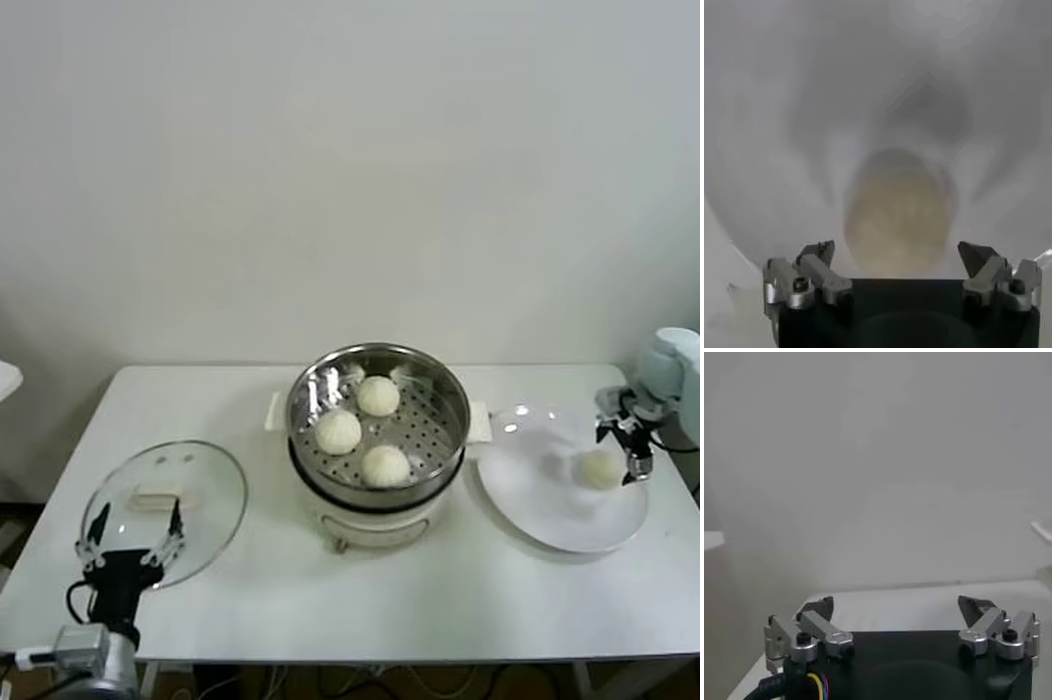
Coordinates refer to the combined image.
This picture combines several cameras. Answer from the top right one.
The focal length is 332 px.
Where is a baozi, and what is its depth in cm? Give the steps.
Position in the image: (897, 224)
Edge pixels: (846, 226), (948, 221)
Size in the image = sqrt((948 - 846)**2 + (226 - 221)**2) = 102 px
True size ~ 8.2 cm
Depth = focal length * true size / size in the image = 332 * 8.2 / 102 = 26.7 cm
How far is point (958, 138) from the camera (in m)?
0.26
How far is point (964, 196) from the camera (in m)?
0.26
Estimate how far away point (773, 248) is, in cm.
25.8
